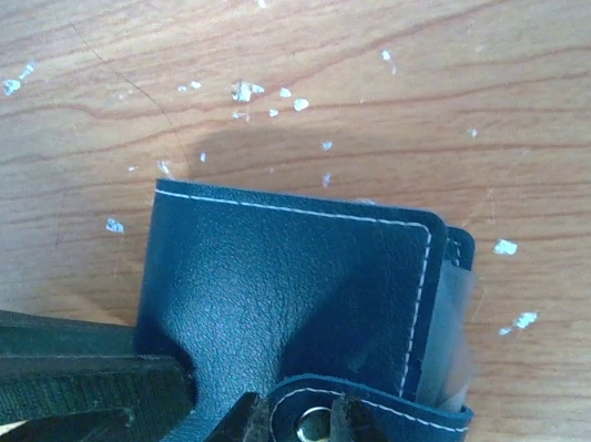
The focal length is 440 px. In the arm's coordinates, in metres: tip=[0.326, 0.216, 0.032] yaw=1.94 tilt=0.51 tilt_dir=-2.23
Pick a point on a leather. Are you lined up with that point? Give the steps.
Leather: at (295, 299)
Spot straight below the gripper: (303, 411)
Gap right in the image ≈ -0.003 m
Gap up in the image ≈ 0.025 m
Image right, in the arm's axes = (cos(yaw), sin(yaw)) = (cos(1.94), sin(1.94)) = (-0.361, 0.933)
Image up, in the arm's axes = (-sin(yaw), cos(yaw)) = (-0.933, -0.361)
Move = gap right × image right + gap up × image up = -0.003 × (-0.361, 0.933) + 0.025 × (-0.933, -0.361) = (-0.022, -0.012) m
New position = tip + move = (0.326, 0.216) + (-0.022, -0.012) = (0.304, 0.204) m
Distance to move = √((-0.022)² + (-0.012)²) = 0.025 m
Lined up (within 0.02 m)? 0.025 ≥ 0.02, so no
